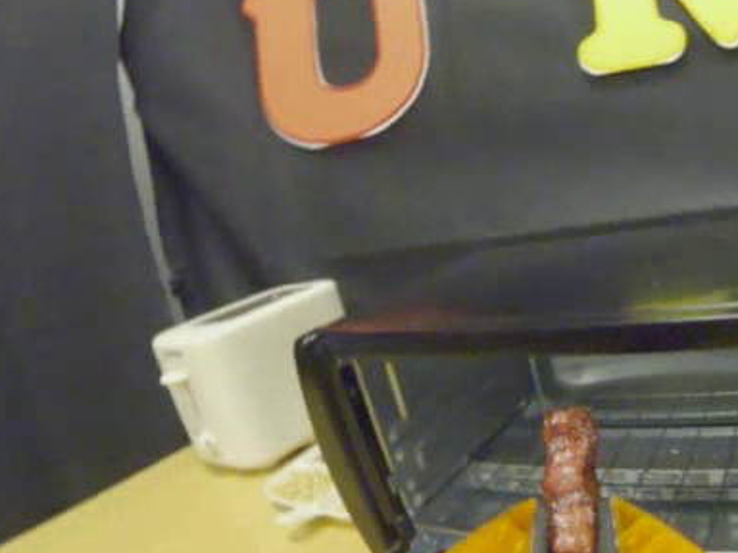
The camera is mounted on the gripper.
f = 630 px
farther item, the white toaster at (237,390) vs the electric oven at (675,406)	The white toaster
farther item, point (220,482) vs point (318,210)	Point (318,210)
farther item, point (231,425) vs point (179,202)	Point (179,202)
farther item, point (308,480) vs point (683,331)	Point (308,480)
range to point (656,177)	55.7 cm
